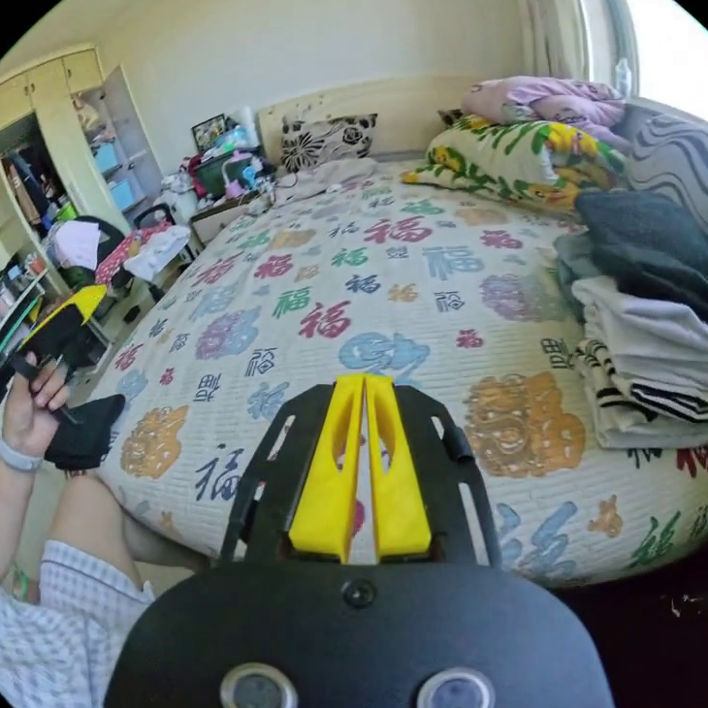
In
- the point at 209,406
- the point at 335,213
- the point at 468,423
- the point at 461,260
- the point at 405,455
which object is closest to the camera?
the point at 405,455

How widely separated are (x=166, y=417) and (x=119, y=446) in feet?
0.454

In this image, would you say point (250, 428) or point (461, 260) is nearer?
point (250, 428)

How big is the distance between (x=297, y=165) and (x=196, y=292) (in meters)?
1.203

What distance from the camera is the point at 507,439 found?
30.6cm

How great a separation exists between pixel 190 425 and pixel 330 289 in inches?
15.91

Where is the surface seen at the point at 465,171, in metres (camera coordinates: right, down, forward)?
(0.456, -0.776, 0.948)

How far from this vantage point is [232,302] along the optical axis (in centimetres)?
67.8

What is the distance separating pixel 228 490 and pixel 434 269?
0.588 metres

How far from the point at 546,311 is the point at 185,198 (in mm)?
2234

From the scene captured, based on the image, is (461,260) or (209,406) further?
(461,260)

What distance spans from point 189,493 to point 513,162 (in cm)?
123.6

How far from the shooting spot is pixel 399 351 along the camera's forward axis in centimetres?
44.2

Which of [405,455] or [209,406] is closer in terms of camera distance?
[405,455]

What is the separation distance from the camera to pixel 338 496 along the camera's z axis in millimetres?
66

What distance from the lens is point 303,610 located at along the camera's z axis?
0.118 ft

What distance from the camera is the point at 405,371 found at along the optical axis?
41.1 centimetres

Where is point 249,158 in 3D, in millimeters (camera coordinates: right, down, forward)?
(-698, -1332, 1506)

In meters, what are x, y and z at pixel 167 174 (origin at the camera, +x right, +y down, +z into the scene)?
(-1.469, -1.465, 1.600)

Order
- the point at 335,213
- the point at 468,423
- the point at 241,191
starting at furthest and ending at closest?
the point at 241,191 → the point at 335,213 → the point at 468,423

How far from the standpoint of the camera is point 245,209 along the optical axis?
1356mm

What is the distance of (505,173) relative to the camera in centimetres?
75.3

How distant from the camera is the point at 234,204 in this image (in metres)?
1.547
